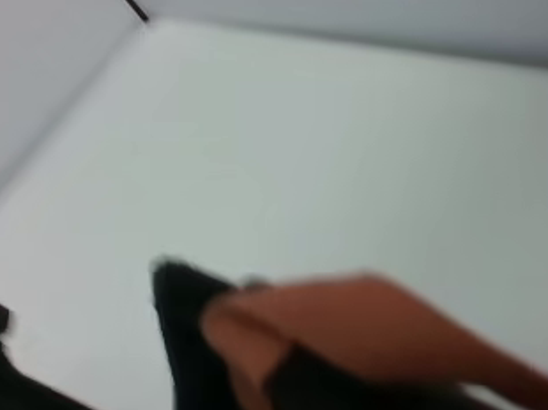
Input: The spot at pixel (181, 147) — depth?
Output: 70.1 cm
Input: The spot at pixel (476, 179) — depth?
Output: 54.0 cm
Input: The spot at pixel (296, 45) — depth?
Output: 70.4 cm
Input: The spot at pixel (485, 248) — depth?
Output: 50.8 cm
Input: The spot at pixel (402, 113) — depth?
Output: 60.3 cm
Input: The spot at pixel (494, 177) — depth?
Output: 53.3 cm
